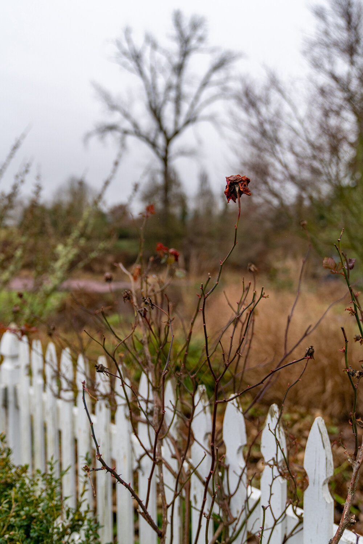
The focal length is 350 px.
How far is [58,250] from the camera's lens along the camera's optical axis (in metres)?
3.32

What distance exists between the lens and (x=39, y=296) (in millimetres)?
3246

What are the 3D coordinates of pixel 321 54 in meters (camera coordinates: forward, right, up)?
(4.08, 1.64, 2.55)

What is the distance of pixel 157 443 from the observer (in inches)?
41.4

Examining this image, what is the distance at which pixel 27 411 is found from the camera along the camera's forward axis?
2031 millimetres

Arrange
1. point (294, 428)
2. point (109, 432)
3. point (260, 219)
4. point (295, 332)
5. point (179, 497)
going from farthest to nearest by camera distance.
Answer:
point (260, 219), point (295, 332), point (294, 428), point (109, 432), point (179, 497)

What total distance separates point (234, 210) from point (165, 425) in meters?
12.2

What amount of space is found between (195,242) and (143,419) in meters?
12.3

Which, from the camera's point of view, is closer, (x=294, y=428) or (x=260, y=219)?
(x=294, y=428)

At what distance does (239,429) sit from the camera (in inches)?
42.1

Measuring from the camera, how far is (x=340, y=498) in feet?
6.08

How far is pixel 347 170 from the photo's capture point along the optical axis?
441 cm

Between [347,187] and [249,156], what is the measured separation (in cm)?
197

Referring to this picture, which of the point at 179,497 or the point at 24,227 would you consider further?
the point at 24,227

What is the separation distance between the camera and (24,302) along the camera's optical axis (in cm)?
199

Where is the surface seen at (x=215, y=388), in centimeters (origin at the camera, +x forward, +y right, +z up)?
(81, 8, -27)

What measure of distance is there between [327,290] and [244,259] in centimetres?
635

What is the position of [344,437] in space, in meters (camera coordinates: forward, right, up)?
(2.54, 1.19, -1.21)

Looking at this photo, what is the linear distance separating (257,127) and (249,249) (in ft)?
31.3

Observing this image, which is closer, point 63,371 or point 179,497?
point 179,497

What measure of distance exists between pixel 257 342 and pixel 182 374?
2.63 metres

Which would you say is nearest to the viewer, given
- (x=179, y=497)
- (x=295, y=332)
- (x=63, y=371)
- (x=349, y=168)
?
(x=179, y=497)

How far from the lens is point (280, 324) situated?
12.0 ft
